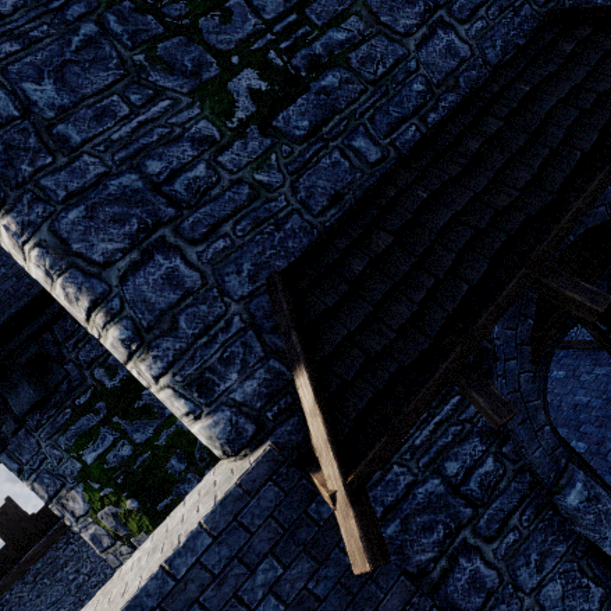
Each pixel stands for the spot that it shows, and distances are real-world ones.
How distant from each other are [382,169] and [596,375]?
23.2 feet

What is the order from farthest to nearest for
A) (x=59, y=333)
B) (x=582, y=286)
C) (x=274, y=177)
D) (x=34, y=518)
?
(x=34, y=518)
(x=59, y=333)
(x=274, y=177)
(x=582, y=286)

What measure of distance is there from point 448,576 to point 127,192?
4165 mm

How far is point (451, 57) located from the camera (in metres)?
4.33

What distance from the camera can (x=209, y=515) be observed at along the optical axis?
3407 millimetres

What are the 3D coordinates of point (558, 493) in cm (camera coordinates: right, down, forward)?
(225, 165, 406)

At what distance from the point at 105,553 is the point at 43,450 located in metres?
2.60

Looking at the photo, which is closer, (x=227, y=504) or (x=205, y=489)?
(x=227, y=504)

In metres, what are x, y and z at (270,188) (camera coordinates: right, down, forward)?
(-0.30, -1.03, 3.83)

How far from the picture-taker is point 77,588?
16486 mm

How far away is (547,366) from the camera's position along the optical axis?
198 inches

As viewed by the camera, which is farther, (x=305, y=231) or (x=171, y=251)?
(x=305, y=231)

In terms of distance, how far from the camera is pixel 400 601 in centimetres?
367

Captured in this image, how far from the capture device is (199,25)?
12.5ft

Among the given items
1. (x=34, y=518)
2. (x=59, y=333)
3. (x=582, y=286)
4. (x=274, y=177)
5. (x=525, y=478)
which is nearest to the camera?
(x=582, y=286)

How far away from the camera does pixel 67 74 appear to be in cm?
353

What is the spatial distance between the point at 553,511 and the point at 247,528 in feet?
9.12

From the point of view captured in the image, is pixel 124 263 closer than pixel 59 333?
Yes

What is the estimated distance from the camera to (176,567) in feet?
10.9

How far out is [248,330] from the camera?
12.1 ft

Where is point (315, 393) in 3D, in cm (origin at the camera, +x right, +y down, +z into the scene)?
(7, 61, 318)

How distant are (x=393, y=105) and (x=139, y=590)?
450 centimetres

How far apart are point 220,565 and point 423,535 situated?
1.69 metres
